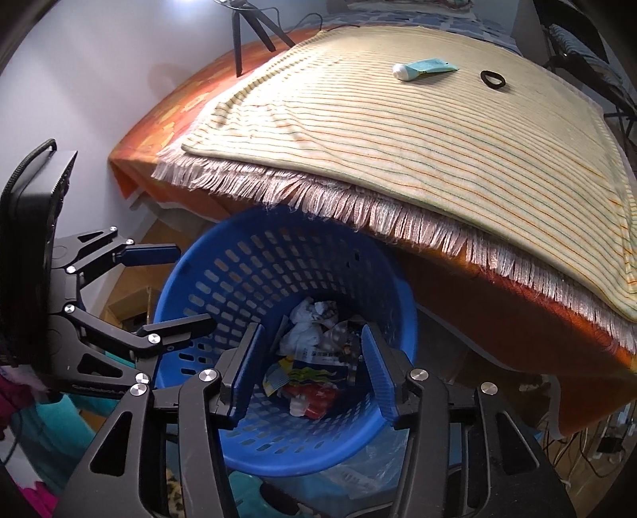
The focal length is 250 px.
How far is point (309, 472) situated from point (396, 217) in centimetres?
17.8

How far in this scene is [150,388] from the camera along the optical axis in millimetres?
64

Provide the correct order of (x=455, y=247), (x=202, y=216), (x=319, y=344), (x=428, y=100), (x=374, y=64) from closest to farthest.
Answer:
(x=455, y=247) < (x=428, y=100) < (x=374, y=64) < (x=319, y=344) < (x=202, y=216)

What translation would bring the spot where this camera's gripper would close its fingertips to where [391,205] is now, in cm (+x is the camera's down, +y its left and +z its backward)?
(-7.2, -4.6, -1.1)

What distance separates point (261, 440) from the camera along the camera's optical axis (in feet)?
0.624

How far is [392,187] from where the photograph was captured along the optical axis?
13.9cm

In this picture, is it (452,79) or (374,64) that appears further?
(374,64)

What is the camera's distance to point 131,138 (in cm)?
44.8

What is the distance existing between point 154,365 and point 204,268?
0.557ft

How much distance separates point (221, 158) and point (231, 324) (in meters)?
0.222

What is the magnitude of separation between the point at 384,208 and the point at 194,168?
0.198 meters

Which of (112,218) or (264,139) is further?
(112,218)

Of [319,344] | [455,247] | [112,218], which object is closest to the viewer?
[455,247]

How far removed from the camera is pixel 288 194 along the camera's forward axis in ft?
0.536

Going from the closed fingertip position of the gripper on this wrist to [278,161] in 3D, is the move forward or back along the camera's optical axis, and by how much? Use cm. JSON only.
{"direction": "forward", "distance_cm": 4.6}

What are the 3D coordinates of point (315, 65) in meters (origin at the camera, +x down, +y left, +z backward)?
(-0.275, -0.003, -0.256)

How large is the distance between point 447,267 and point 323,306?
27.7 cm

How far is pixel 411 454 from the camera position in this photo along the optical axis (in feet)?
0.151

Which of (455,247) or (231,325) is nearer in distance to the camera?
(455,247)

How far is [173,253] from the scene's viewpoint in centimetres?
18.8

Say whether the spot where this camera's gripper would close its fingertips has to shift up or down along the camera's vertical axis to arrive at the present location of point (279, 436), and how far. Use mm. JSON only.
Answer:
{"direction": "down", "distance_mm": 144}

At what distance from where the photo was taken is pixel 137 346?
0.100m

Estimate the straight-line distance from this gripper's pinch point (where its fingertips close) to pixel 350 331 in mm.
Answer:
253

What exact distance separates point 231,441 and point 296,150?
0.844 feet

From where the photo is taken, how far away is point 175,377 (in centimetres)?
20.1

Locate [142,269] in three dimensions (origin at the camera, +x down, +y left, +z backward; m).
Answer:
(0.016, 0.544, -0.641)

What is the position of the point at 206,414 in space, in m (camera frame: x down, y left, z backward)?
(0.043, 0.031, -0.056)
